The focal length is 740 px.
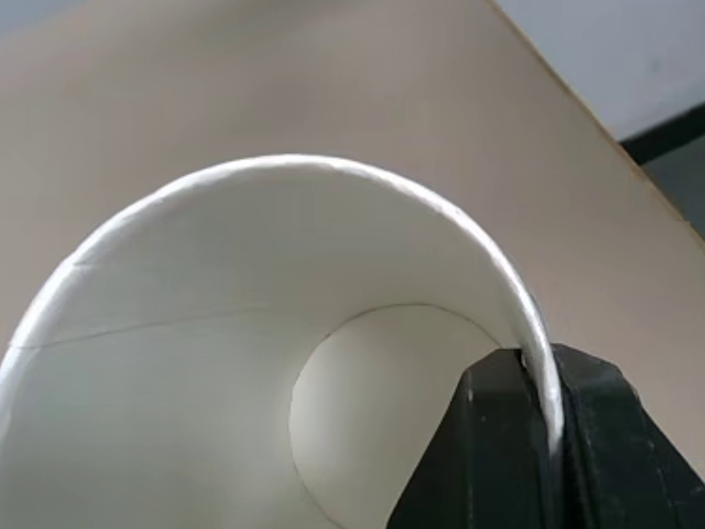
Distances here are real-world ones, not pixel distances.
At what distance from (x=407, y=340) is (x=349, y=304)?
1.3 centimetres

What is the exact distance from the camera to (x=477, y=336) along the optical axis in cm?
13.6

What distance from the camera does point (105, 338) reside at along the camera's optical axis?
0.101 metres

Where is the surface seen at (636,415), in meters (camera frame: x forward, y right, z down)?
(0.069, 0.028, 0.015)

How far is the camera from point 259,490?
0.459 feet

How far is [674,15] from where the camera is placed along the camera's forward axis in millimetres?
934

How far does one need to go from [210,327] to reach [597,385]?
68 mm

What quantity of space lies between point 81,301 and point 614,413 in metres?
0.064

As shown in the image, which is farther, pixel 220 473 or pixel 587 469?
pixel 220 473

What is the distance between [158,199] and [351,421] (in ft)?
0.242

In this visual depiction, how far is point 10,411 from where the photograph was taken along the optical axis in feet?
0.303

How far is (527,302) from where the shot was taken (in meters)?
0.077

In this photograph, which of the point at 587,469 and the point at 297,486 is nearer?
the point at 587,469

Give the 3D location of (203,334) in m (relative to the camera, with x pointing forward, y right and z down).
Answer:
(0.122, -0.023, 0.011)

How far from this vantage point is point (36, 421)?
95mm

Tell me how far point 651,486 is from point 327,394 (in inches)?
3.64

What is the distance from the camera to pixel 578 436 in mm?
68

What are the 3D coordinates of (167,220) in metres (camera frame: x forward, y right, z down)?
(0.092, -0.022, -0.005)

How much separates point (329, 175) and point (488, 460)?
0.119 feet

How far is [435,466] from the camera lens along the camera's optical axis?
0.068m
